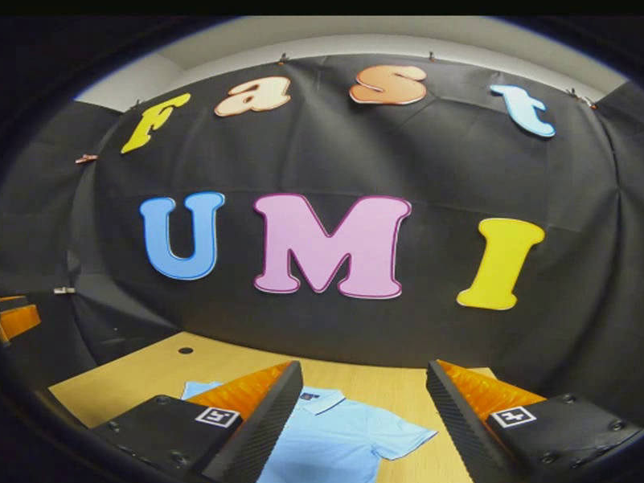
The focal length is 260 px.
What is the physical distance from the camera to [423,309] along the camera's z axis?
24.14 inches

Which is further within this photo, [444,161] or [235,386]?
[444,161]

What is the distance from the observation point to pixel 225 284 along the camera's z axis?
71.8cm

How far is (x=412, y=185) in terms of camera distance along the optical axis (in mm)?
575

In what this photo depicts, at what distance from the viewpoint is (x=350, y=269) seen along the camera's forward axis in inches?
25.11

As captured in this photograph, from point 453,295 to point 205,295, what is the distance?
0.73 m

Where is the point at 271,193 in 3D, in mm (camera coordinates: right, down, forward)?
(-134, -143, 652)

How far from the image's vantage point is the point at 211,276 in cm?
71.7

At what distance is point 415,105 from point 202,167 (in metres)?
0.61

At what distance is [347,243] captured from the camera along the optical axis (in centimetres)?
62.7

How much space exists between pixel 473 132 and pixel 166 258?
949 mm

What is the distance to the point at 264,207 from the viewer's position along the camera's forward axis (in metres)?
0.66

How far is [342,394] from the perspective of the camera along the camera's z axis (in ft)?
2.01

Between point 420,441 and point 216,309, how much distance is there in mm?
708

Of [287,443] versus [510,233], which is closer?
[287,443]

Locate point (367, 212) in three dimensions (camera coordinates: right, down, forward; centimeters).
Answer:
(10.7, -8.0, 60.6)

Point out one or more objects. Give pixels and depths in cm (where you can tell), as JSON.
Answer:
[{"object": "sleeve", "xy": [404, 441], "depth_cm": 38.3}, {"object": "table", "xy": [130, 378]}, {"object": "shirt", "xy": [331, 459]}]
